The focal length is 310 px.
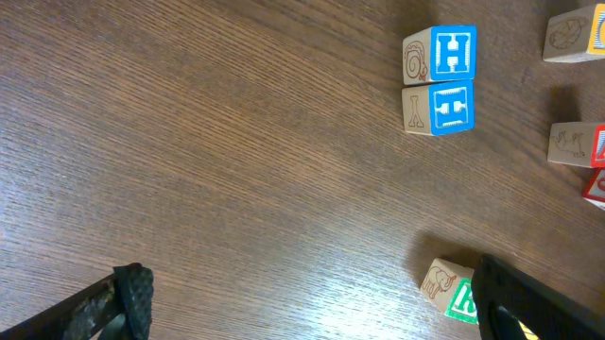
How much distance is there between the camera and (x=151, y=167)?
0.596 feet

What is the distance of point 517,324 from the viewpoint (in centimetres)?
7.0

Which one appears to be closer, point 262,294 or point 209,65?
point 209,65

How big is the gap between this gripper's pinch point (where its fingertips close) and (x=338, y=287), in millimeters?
141

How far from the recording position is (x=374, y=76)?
20.2cm

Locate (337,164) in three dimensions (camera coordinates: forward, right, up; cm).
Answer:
(20.7, 2.3, 0.4)

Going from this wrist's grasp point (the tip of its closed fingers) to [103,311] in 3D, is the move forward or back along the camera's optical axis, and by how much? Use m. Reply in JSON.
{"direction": "back", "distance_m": 0.026}

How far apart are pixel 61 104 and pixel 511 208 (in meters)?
0.317

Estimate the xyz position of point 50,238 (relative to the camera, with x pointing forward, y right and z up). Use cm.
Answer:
(17.6, -14.6, -3.9)

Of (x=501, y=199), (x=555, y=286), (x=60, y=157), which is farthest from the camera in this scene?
(x=555, y=286)

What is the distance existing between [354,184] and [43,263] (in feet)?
0.641

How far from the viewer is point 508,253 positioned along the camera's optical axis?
251 mm

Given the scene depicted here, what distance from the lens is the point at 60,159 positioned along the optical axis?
0.171m

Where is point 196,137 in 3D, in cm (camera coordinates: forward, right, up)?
(18.4, -6.4, 2.0)

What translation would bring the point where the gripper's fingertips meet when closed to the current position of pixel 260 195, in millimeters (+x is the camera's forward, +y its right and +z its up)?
(104, -26, 18)

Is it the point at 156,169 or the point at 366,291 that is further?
the point at 366,291

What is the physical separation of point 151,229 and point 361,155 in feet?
0.468

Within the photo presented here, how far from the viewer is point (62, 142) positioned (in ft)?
0.556

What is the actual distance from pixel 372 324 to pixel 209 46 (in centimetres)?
22.6

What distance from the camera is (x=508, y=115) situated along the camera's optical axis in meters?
0.229

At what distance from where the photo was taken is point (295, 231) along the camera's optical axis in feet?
0.684

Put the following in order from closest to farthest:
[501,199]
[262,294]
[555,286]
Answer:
[262,294]
[501,199]
[555,286]

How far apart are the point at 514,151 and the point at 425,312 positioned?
0.144m

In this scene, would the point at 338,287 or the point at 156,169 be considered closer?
the point at 156,169

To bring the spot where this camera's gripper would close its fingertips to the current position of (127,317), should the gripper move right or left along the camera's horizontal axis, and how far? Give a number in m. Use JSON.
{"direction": "left", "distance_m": 0.044}

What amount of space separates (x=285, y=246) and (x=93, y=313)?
0.485ft

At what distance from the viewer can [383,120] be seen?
20.8 cm
